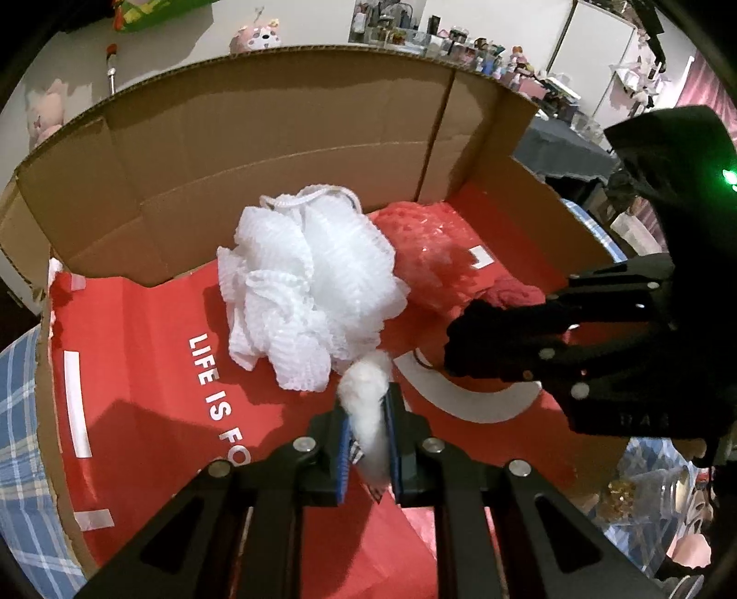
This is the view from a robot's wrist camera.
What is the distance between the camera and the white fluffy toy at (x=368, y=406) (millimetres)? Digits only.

105

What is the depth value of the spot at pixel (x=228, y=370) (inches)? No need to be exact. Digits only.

6

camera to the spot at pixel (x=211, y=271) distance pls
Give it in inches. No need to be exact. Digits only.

7

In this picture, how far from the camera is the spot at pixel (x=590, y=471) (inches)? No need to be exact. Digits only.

5

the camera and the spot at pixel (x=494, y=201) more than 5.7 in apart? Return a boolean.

True

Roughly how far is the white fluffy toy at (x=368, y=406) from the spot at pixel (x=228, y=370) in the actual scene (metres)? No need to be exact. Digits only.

0.09

